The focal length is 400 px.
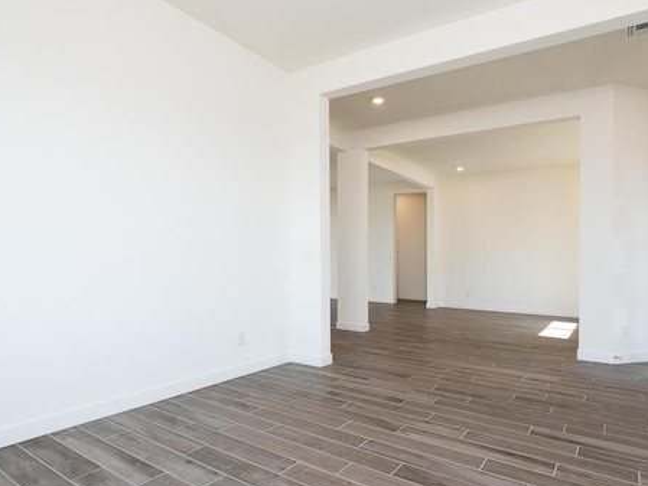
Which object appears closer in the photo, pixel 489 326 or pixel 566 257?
pixel 489 326

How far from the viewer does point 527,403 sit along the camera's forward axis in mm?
2797

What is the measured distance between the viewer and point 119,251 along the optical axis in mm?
2789

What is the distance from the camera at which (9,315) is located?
91.4 inches

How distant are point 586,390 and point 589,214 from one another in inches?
74.0

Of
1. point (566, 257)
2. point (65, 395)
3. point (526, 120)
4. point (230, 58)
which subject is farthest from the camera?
point (566, 257)

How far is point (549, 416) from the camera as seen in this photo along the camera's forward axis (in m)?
2.55

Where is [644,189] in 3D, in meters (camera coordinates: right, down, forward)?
(3.35, -0.56, 3.97)

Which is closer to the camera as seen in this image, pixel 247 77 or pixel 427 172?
pixel 247 77

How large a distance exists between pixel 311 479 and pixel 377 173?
21.0 ft

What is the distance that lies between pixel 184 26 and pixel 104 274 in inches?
77.4

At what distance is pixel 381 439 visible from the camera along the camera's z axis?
2.27 metres

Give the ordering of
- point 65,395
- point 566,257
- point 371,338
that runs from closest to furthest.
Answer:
point 65,395, point 371,338, point 566,257

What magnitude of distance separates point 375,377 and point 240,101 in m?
2.72

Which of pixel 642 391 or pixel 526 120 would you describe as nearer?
pixel 642 391

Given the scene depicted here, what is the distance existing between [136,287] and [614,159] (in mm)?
4498

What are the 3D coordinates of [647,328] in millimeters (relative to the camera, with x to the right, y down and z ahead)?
(3392, 892, 3930)

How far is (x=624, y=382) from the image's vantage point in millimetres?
3190

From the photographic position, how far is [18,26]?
2.41 metres

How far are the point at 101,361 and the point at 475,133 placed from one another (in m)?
4.49

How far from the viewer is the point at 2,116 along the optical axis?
234 cm

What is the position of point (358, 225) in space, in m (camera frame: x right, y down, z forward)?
(0.50, -0.24, 5.65)

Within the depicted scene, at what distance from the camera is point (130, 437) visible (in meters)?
2.38
